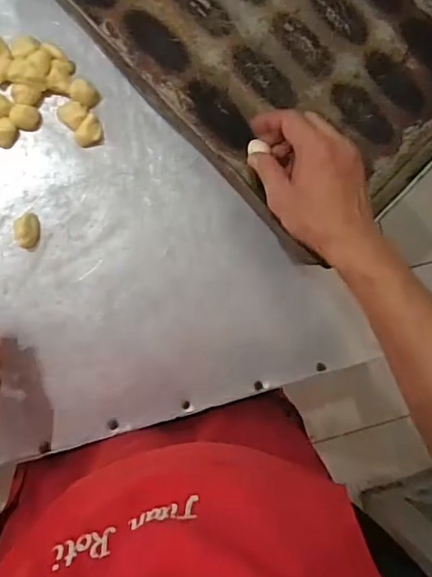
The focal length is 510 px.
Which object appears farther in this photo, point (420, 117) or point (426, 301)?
point (420, 117)

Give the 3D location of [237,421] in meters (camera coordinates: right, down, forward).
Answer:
(0.021, 0.142, 0.593)

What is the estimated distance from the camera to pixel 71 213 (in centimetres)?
54.6

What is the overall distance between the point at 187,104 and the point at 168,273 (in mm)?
192

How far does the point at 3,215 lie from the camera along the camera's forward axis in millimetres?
533

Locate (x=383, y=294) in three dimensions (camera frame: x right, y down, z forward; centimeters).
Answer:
(13.5, 0.2, 43.3)

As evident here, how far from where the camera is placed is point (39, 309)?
0.546 metres

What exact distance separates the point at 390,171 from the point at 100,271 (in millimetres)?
357

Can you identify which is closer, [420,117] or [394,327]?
[394,327]

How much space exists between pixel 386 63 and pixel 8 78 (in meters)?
0.439

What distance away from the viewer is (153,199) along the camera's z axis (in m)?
0.559

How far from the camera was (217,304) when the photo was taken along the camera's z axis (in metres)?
0.588

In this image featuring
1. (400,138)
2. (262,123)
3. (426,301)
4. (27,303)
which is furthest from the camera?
(400,138)

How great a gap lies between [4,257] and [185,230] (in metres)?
0.199

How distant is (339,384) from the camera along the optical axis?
59.23 inches

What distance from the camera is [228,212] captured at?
578mm

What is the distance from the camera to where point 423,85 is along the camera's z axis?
24.33 inches

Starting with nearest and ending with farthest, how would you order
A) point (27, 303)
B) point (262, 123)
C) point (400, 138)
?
point (262, 123)
point (27, 303)
point (400, 138)

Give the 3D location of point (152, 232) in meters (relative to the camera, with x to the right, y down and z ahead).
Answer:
(-0.071, -0.064, 0.561)

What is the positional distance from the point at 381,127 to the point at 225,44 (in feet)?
0.689

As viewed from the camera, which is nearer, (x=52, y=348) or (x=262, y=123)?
(x=262, y=123)

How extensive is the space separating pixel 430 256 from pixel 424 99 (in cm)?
97.3

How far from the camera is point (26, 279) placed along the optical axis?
541mm
